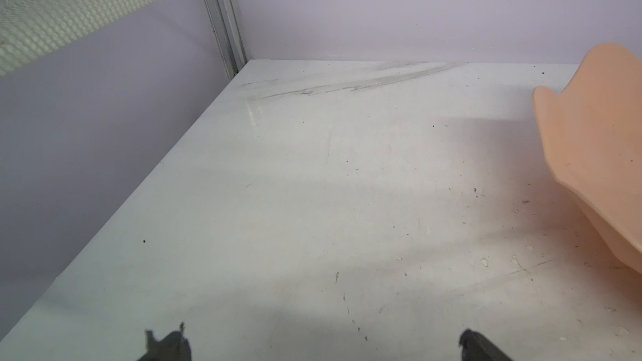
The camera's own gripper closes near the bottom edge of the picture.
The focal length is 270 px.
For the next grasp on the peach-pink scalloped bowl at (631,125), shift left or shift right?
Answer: Right
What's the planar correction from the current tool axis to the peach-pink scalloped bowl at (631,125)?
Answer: Right 239 mm, up 37 mm
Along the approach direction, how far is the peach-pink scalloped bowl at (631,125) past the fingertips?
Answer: 148 mm
